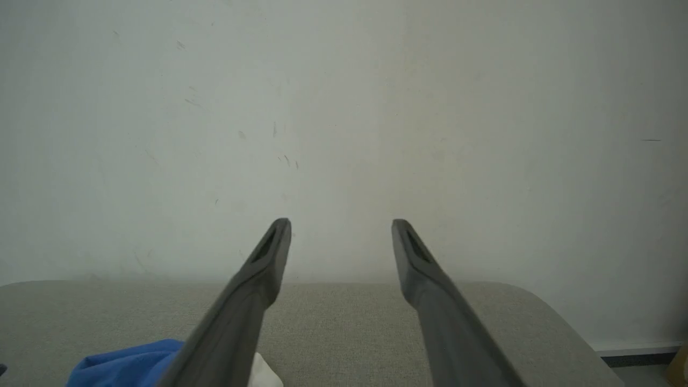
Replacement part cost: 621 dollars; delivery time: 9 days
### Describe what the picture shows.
Two dark grey gripper fingers reach over a grey, fabric-like surface with a crumpled blue item and something white at the lower left, in front of a pale, scuffed wall.

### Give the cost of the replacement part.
621 dollars

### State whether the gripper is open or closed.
Open

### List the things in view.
Gripper fingers, grey surface, blue and white cloth-like items, pale wall

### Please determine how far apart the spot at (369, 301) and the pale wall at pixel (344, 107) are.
31.8 cm

